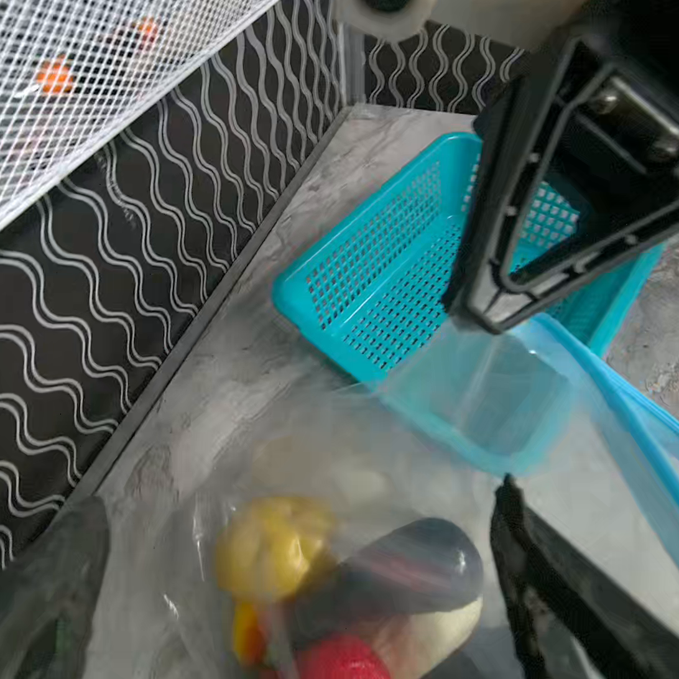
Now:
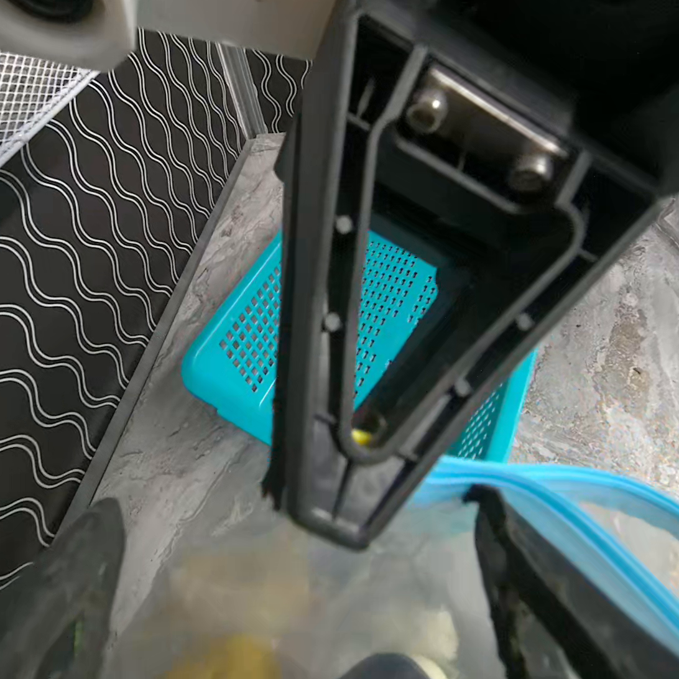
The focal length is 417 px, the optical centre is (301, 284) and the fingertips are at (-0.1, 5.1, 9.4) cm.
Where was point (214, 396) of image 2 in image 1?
[297, 317]
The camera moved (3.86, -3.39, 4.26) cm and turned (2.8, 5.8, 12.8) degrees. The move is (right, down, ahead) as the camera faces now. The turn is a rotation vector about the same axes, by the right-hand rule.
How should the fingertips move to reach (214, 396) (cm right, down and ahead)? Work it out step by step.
In image 1: (297, 317)
Lens distortion: small, but non-square pixels can throw off triangulation
Depth by eye ≈ 33.8 cm
Right of the camera ≈ -7.0 cm
Down from the camera ≈ 8.5 cm
Offset = (right, down, depth) - fingertips = (-7.0, 8.5, 33.8) - (-0.1, 5.1, 9.4) = (-6.9, 3.4, 24.4) cm
Between the fingers? no
